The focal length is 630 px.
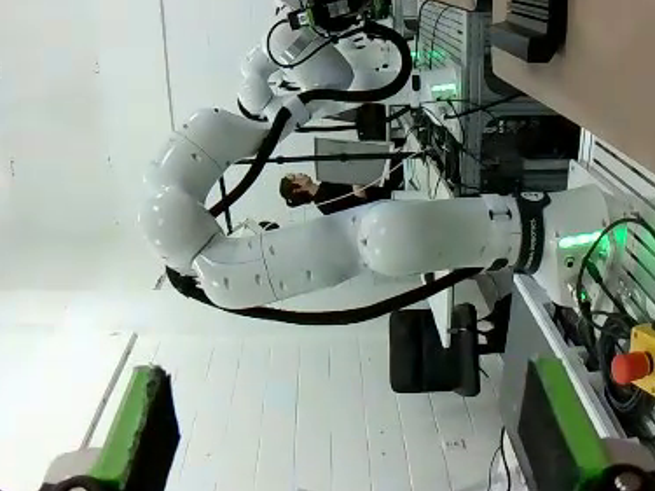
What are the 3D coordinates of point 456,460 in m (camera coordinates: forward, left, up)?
(3.153, -0.680, -1.143)

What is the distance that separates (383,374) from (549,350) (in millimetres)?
2846

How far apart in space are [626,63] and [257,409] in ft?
10.688

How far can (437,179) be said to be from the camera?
2.258 m

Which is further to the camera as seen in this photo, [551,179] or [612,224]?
[551,179]

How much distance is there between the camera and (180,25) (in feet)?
15.137

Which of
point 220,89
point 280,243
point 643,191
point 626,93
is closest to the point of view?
point 626,93

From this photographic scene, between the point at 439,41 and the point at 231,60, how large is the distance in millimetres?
2826

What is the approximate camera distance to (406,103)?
2072 mm

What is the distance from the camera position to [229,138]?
40.42 inches

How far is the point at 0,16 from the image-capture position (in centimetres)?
443.1

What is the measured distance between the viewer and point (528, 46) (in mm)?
709

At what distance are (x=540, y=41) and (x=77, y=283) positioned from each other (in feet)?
15.286

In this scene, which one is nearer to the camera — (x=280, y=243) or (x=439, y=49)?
(x=280, y=243)

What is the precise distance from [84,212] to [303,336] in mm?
2478

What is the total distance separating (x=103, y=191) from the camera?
526.0cm

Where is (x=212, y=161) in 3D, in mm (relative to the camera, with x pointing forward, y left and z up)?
(1006, 188, 136)

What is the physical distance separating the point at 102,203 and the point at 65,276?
803 mm

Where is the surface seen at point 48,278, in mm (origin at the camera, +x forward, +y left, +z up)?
(4809, 2290, -297)

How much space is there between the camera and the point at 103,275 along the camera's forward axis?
4.881 metres

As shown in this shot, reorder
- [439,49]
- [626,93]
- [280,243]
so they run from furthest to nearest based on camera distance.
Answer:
[439,49] > [280,243] > [626,93]

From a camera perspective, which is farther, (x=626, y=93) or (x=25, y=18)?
(x=25, y=18)

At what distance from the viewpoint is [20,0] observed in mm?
4390
